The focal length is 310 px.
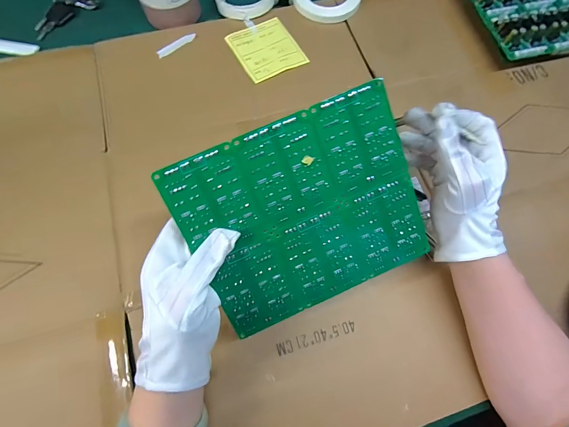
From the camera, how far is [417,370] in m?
0.33

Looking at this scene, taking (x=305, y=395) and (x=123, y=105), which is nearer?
(x=305, y=395)

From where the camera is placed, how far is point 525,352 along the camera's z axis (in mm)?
284

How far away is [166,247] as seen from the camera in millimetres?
268

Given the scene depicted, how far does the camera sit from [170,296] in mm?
237

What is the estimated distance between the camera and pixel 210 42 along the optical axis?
0.48 m

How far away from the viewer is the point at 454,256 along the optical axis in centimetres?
30.1

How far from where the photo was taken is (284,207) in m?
0.28

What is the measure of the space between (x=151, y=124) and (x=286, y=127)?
0.27 meters

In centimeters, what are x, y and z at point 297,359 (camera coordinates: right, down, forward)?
(1.4, 15.7, 33.3)

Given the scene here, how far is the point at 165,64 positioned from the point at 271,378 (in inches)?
17.97

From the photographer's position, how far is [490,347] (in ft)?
1.00

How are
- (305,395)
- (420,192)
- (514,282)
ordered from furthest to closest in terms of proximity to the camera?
(420,192) → (305,395) → (514,282)

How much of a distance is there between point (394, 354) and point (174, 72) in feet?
1.59

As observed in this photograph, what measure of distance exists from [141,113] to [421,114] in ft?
1.21

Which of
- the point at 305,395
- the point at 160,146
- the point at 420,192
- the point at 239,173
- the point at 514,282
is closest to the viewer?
the point at 239,173

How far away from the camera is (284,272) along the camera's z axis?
0.956ft

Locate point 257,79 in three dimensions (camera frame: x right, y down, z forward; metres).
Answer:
(-0.041, -0.202, 0.458)

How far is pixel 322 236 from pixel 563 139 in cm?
41.5

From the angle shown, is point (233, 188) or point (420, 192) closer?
point (233, 188)

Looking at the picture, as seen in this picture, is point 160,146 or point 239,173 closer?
point 239,173

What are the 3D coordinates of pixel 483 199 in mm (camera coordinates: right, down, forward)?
(180, -12, 275)

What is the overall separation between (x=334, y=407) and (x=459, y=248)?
0.20 meters
